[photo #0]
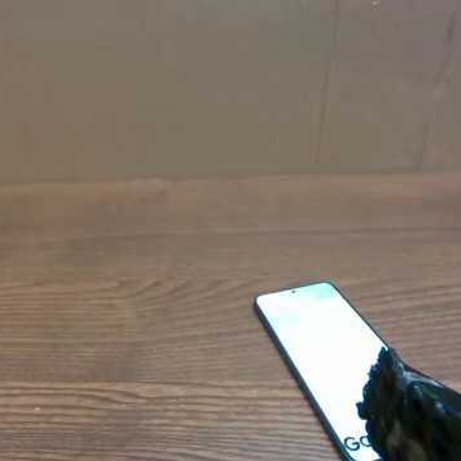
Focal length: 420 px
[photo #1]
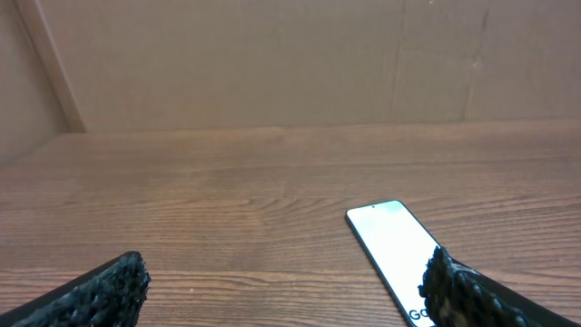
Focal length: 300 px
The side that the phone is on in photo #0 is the right.
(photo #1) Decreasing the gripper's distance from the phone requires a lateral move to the right.
